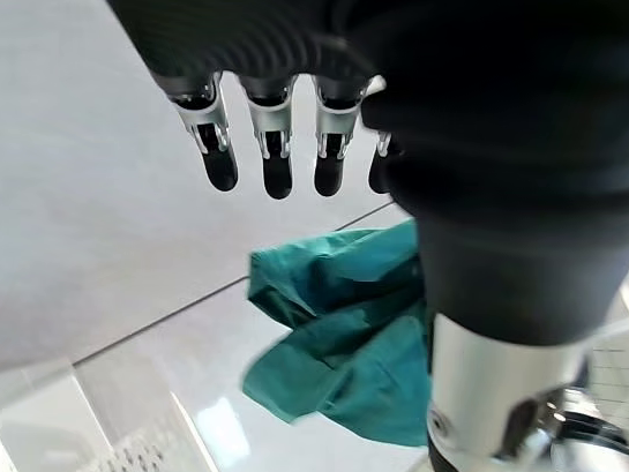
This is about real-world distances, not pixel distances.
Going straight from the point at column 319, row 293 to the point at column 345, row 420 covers 11.1 cm.
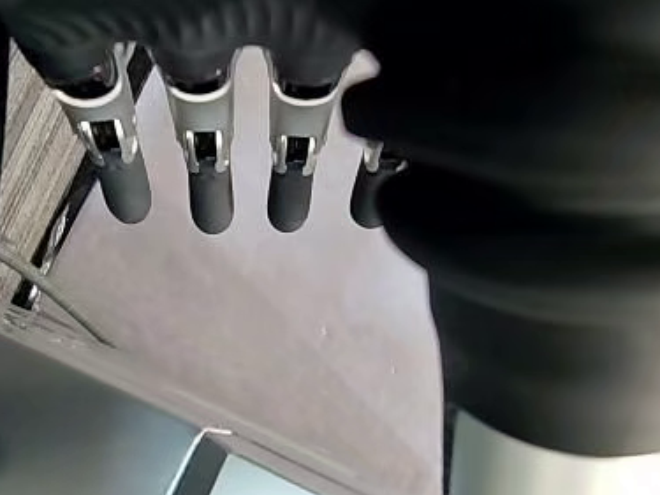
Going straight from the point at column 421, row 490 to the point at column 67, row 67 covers 64.9 cm.
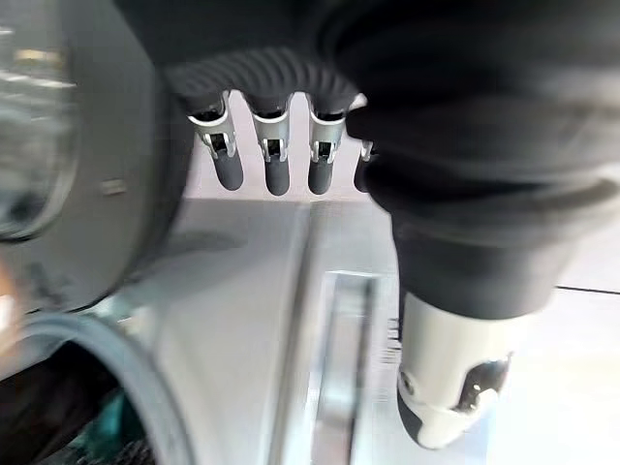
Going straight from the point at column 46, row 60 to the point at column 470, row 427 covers 31.7 cm.
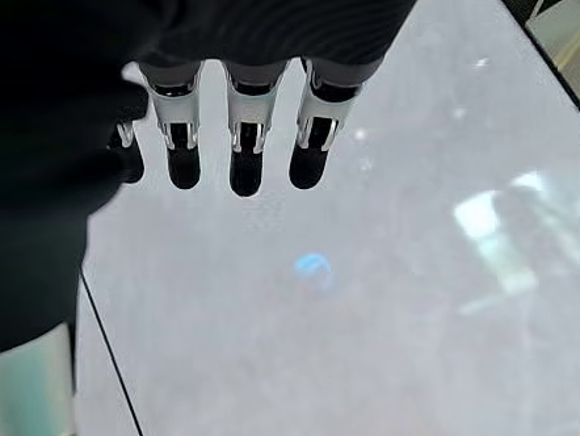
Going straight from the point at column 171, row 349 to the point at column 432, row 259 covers 39.1 cm.
